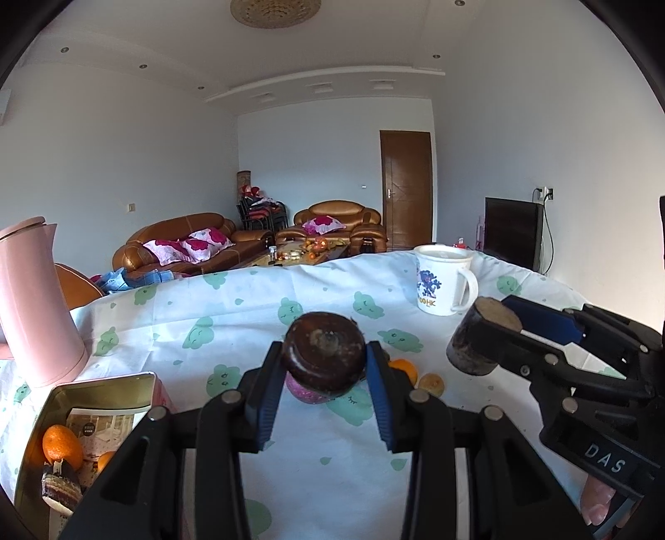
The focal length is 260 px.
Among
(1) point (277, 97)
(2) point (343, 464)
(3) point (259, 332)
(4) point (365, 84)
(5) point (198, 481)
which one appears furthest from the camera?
(1) point (277, 97)

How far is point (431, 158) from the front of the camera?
3.674 m

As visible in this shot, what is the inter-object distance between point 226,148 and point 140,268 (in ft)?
9.700

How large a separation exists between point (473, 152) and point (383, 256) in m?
2.860

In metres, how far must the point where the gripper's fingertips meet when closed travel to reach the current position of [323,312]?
0.025

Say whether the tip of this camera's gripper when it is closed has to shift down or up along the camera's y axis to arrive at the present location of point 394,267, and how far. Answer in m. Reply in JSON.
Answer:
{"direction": "up", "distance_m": 0.067}

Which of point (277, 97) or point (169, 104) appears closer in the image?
point (169, 104)

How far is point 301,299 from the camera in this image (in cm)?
40.9

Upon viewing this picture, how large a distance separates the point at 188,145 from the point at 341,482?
3992 millimetres

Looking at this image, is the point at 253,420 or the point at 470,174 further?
the point at 470,174

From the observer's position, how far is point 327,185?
4.108 meters

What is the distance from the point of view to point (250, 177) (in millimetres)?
4281

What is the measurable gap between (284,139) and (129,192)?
2.867 m

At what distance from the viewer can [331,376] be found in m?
0.100

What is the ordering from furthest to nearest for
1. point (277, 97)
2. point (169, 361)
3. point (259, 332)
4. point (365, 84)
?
point (277, 97)
point (365, 84)
point (259, 332)
point (169, 361)

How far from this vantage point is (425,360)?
26.8 cm

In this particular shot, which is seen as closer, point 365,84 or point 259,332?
point 259,332

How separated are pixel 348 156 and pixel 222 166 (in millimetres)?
2163

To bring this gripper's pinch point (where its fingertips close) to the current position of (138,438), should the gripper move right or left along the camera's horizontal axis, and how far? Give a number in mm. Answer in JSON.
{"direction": "left", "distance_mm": 56}

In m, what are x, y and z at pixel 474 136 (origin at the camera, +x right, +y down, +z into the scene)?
(1.708, -1.700, 2.176)

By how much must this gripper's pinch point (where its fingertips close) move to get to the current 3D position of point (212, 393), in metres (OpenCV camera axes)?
(-0.117, 0.079, 0.096)

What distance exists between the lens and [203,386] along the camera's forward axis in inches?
9.29

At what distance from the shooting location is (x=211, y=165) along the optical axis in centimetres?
346.7

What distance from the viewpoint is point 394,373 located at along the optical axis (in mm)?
91

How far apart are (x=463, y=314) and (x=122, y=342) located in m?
0.549

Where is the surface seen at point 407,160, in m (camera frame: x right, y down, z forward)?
(1.378, -2.095, 3.771)

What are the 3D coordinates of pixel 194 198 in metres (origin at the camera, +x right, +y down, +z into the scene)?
(-1.886, -1.229, 3.163)
